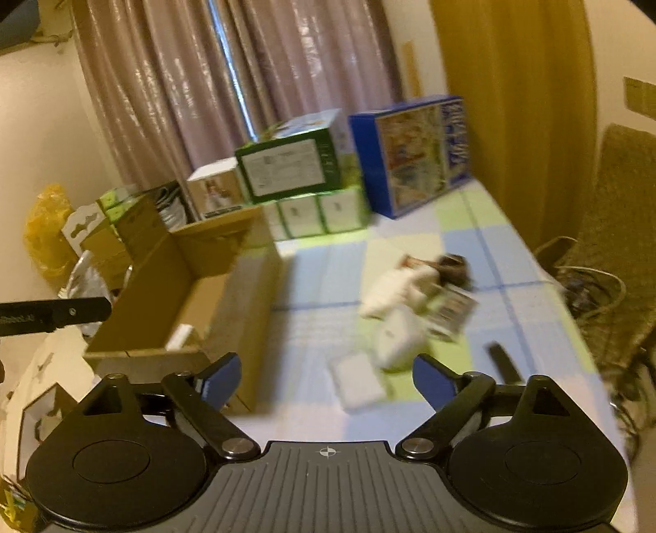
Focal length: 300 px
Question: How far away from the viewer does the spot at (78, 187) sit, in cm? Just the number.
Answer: 141.5

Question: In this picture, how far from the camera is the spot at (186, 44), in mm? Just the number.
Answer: 1155

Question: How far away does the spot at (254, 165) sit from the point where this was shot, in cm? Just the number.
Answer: 57.3

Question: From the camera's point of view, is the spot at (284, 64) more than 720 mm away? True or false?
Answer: true

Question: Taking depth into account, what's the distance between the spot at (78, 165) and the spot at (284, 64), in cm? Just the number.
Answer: 144.5

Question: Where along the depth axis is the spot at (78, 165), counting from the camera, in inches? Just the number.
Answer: 54.8

